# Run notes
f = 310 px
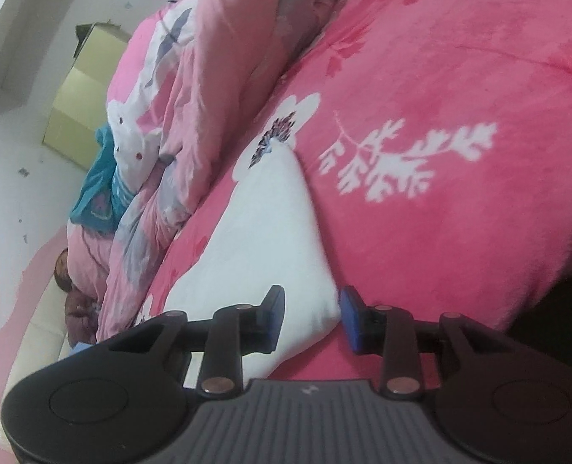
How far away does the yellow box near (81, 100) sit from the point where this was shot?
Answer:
approximately 191.3 cm
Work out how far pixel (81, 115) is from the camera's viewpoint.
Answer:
approximately 196.7 cm
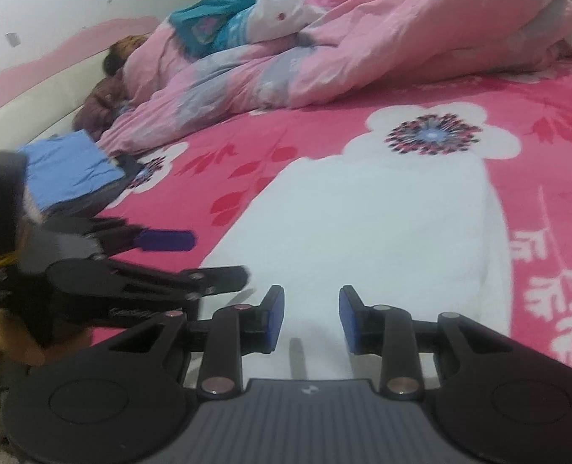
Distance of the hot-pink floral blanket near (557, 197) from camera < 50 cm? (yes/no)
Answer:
yes
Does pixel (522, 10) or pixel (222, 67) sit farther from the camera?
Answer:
pixel (222, 67)
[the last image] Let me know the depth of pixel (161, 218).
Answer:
approximately 46.4 cm
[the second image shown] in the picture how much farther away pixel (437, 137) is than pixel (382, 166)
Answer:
approximately 7.3 cm
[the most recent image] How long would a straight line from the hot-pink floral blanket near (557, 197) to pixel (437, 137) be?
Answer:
approximately 20.1 cm
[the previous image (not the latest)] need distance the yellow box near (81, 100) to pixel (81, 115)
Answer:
approximately 12.2 cm
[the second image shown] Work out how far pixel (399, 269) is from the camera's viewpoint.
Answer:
approximately 20.1 cm
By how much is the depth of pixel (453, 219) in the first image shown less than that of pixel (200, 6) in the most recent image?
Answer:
61.0 cm
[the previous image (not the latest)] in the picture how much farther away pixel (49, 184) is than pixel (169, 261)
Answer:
approximately 106.5 cm
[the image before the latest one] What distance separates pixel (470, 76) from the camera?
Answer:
approximately 17.6 cm
